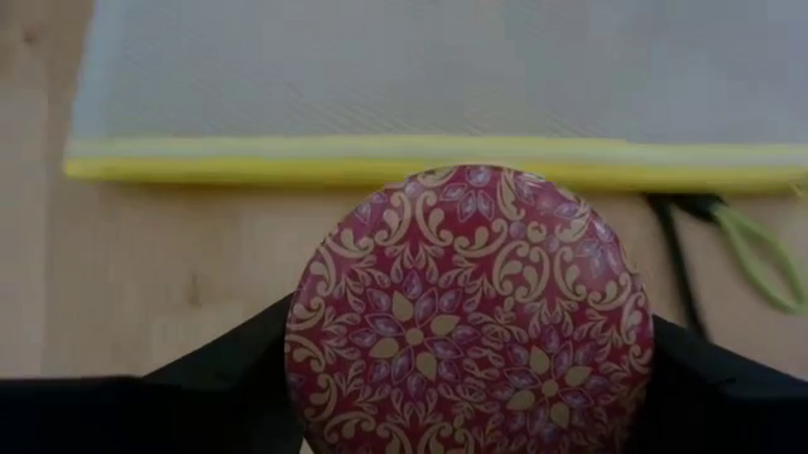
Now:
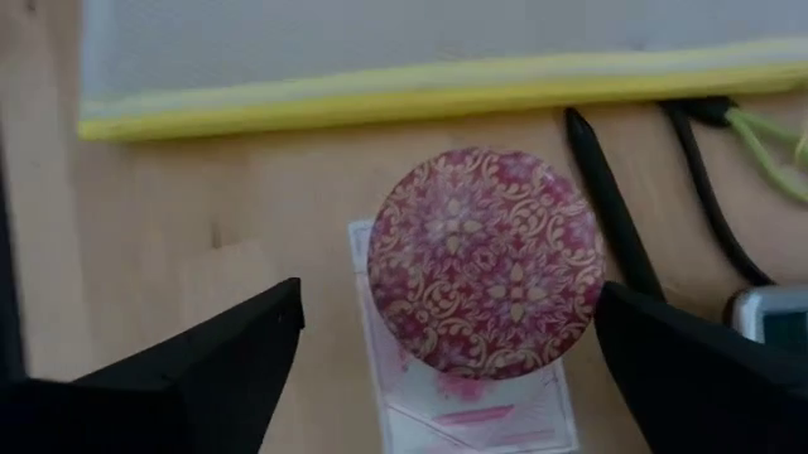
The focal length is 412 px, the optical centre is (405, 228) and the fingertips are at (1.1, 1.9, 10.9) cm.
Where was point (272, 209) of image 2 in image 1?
[255, 271]
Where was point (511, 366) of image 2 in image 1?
out of view
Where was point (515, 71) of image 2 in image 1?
[514, 151]
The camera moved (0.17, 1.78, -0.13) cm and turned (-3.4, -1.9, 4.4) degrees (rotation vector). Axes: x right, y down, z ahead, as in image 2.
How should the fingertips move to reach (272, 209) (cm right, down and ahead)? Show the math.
In image 1: (255, 271)
Lens distortion: small
With the camera's turn undone = (255, 271) rotated by (3.4, 1.9, -4.4) degrees = (274, 257)
Parallax in y = 257 − 209 = 48 px
Pixels from centre = 257 − 228 = 29 px
Depth = (focal length × move down − pixels from centre × move ahead) / parallax = (412 × 1.78 − 29 × (-0.13)) / 48 = (733.36 − (-3.77)) / 48 = 737.13 / 48 = 15.4 cm
Right of the camera = (x − centre x) × depth / focal length = (272 − 405) × 15.4 / 412 = -5.0 cm
Down from the camera = (y − centre y) × depth / focal length = (209 − 228) × 15.4 / 412 = -0.7 cm
Offset = (right, down, depth) − fingertips = (-5.0, -0.7, 15.4) − (1.1, 1.9, 10.9) = (-6.1, -2.6, 4.5) cm
Is that point where the fingertips would close? no
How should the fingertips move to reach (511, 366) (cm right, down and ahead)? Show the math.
In image 1: out of view, so can't triangulate
Depth by eye ≈ 9.3 cm
Right of the camera = (x − centre x) × depth / focal length = (511 − 405) × 9.3 / 412 = 2.4 cm
Down from the camera = (y − centre y) × depth / focal length = (366 − 228) × 9.3 / 412 = 3.1 cm
Offset = (right, down, depth) − fingertips = (2.4, 3.1, 9.3) − (1.1, 1.9, 10.9) = (1.3, 1.2, -1.6) cm
Is that point where the fingertips would close? yes
